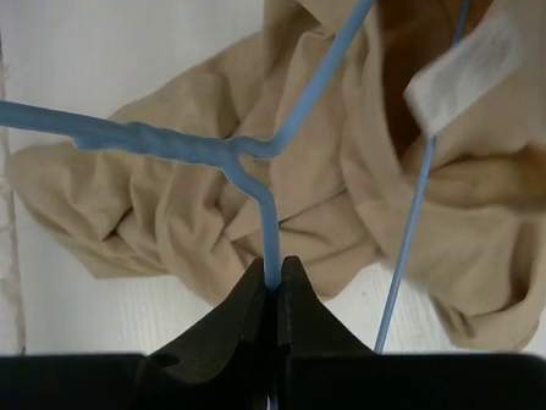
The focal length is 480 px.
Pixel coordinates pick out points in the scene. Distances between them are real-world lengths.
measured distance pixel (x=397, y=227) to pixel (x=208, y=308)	6.0 inches
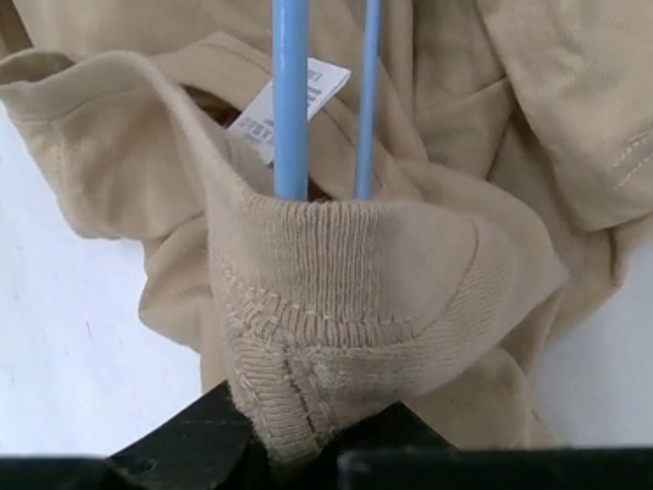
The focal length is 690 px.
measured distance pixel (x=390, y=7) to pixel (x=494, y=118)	1.8 inches
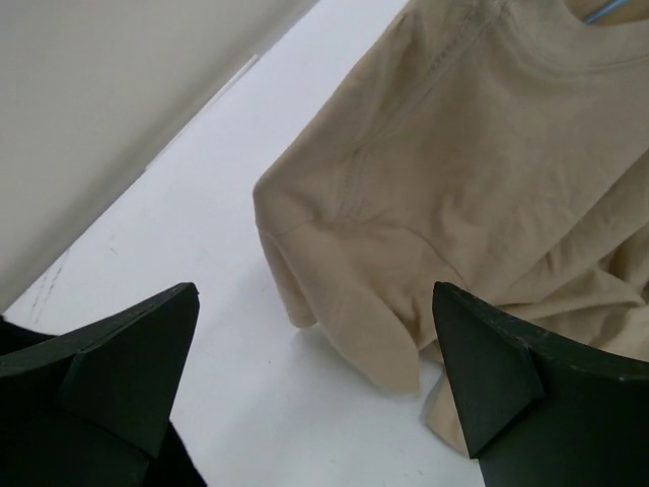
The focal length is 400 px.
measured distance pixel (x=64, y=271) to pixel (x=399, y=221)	18.6 inches
